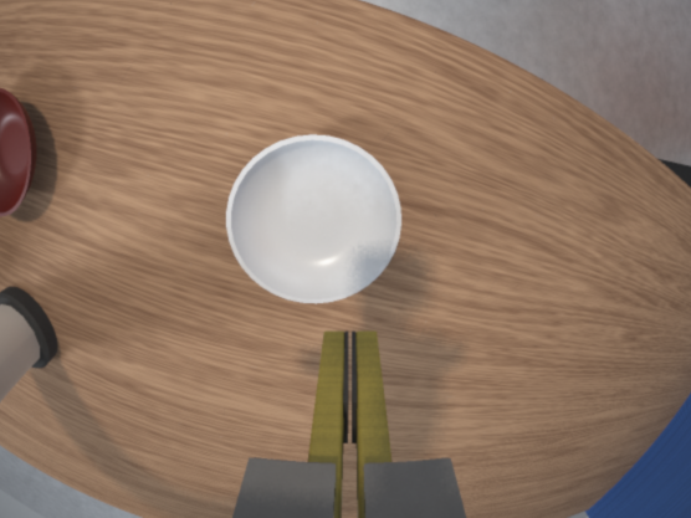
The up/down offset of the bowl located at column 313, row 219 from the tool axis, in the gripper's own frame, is 1.0 cm up.
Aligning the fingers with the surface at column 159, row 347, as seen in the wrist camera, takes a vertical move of 10.4 cm down.
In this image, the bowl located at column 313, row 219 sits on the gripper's left.
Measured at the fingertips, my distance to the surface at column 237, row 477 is 35.9 cm.
